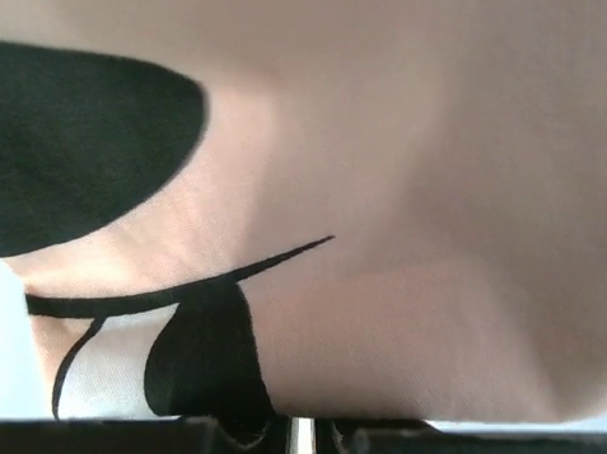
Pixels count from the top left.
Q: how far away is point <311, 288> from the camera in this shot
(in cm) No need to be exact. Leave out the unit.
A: 9
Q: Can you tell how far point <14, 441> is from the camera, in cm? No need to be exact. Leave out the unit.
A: 3
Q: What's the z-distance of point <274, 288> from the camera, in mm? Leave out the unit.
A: 87
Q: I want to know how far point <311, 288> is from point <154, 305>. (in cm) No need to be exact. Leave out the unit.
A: 3
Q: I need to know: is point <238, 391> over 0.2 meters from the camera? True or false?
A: false
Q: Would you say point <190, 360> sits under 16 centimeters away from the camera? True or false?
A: true
